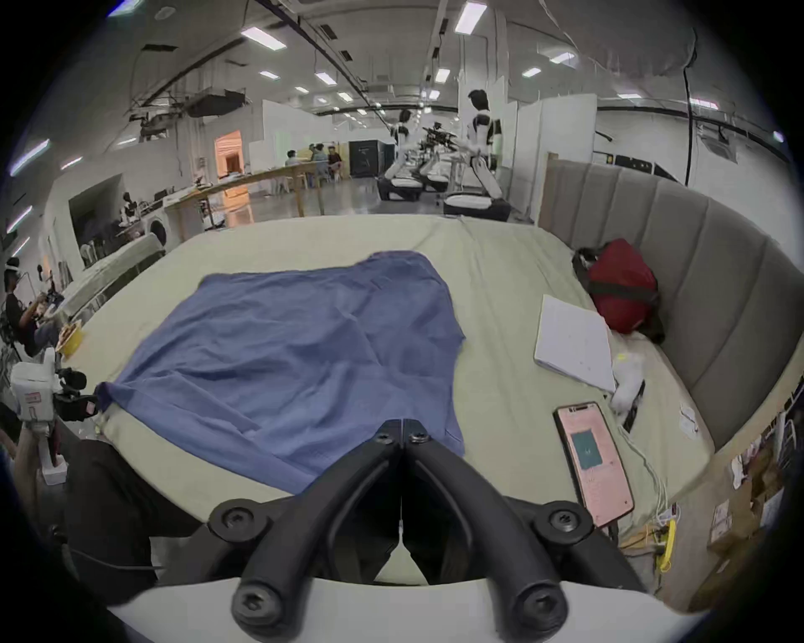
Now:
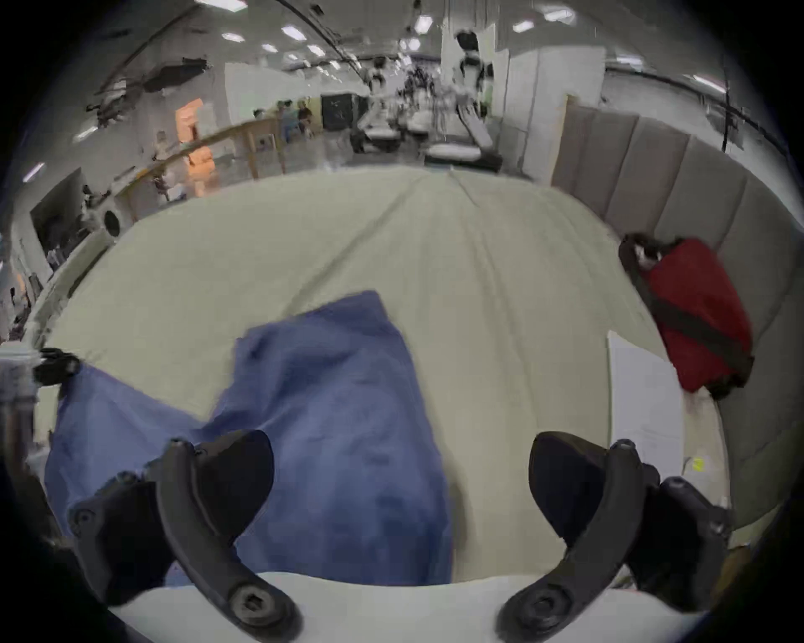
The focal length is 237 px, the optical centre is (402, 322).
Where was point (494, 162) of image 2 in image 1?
[503, 211]
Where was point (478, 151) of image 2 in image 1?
[489, 201]
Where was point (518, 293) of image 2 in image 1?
[491, 278]
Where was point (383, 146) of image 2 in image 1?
[406, 195]
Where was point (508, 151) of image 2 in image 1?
[518, 200]
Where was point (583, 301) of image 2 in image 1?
[532, 283]
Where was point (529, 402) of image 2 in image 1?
[491, 311]
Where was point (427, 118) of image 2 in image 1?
[446, 168]
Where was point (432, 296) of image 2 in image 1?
[446, 277]
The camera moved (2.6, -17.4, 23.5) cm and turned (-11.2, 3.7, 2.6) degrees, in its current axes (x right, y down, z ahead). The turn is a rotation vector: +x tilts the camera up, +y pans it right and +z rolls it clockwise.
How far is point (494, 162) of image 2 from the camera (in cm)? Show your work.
In image 1: (503, 211)
Lens distortion: too large to triangulate
Depth: about 169.1 cm
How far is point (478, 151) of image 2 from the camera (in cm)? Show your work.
In image 1: (489, 201)
Lens distortion: too large to triangulate
Depth: about 164.7 cm
